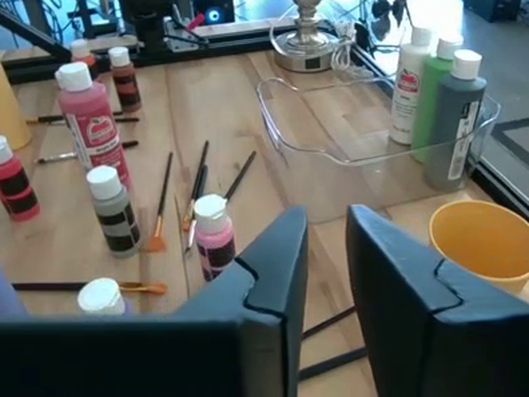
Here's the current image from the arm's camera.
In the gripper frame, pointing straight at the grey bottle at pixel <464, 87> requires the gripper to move down.
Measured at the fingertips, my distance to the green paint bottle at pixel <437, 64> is 42.5 cm.
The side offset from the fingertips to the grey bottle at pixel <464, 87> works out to 16.5 cm to the right.
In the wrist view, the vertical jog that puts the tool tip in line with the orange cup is 13.4 cm down.
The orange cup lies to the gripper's right.
